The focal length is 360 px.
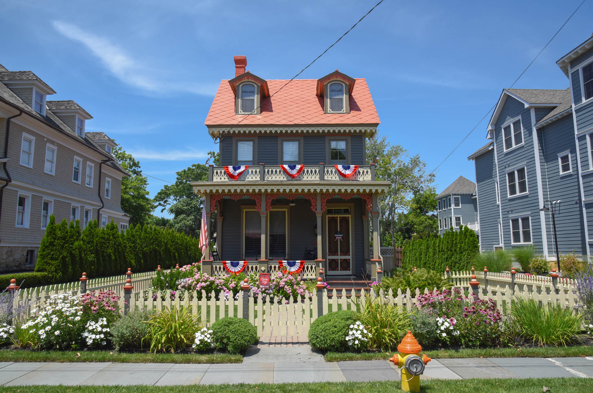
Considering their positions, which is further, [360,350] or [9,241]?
[9,241]

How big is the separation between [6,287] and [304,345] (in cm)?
1132

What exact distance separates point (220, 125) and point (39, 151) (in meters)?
10.3

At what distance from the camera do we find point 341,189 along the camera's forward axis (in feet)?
50.4

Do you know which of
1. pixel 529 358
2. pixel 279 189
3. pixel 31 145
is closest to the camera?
pixel 529 358

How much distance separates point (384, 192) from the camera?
1538cm

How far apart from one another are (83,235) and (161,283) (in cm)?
756

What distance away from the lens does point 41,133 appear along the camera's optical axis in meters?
19.3

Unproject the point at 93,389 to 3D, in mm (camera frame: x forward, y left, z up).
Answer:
(4855, 2773, -2623)

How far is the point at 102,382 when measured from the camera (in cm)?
514

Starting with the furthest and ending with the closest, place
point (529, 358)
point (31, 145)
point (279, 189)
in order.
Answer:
point (31, 145) > point (279, 189) > point (529, 358)

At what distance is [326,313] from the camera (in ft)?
23.8

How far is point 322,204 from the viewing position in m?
15.7

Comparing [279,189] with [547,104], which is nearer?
[279,189]

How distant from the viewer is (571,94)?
55.5 feet

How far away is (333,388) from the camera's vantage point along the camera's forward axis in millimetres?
4840

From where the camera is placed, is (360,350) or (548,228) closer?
(360,350)

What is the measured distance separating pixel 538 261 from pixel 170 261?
815 inches

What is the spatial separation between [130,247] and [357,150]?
13.2 meters

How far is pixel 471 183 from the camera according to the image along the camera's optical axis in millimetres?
42531

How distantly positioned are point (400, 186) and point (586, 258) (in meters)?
19.9

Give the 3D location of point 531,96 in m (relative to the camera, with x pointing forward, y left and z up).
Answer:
(20.80, -13.72, 5.82)

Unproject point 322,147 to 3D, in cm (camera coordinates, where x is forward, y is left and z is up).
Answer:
(1789, -130, 245)
